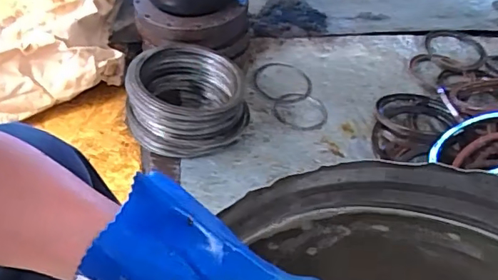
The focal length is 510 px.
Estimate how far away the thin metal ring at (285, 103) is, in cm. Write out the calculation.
Opposite edges: (275, 117), (326, 110)
True size ≈ 11.4 cm
Apparent size = √((326 - 275)² + (117 - 110)²) = 51 px
Distance from the camera = focal length · true size / apparent size = 510 · 11.4 / 51 = 114.0 cm
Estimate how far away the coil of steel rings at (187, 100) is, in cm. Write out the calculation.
Opposite edges: (125, 105), (248, 105)
True size ≈ 24.1 cm
Apparent size = 248 - 125 = 123 px
Distance from the camera = focal length · true size / apparent size = 510 · 24.1 / 123 = 99.9 cm
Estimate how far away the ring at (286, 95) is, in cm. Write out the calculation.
Opposite edges: (252, 79), (312, 85)
True size ≈ 13.8 cm
Apparent size = √((312 - 252)² + (85 - 79)²) = 60 px
Distance from the camera = focal length · true size / apparent size = 510 · 13.8 / 60 = 117.3 cm
